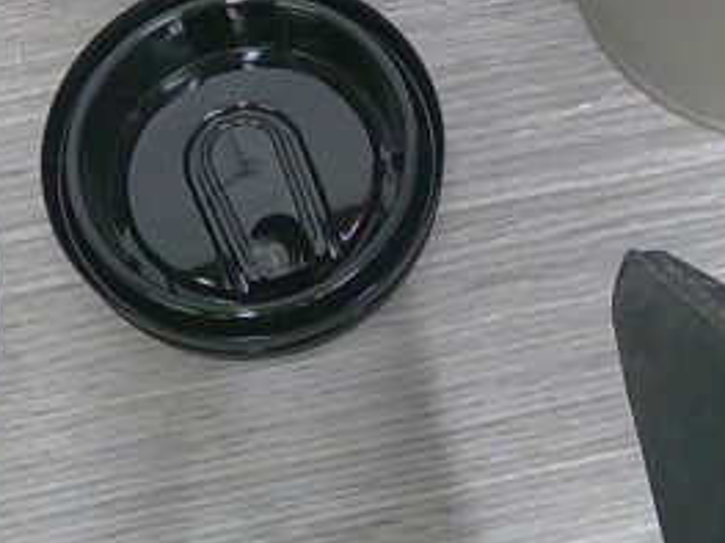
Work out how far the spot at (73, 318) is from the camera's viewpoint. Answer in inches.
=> Roughly 10.4 in.
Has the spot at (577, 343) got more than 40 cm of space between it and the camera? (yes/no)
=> no
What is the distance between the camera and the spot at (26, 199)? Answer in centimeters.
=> Close to 27.1 cm.
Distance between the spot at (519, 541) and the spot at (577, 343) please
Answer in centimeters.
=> Best guess: 4.7 cm.
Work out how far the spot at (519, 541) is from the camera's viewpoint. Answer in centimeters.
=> I'd say 25.2 cm.
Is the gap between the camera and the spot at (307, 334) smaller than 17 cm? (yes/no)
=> no
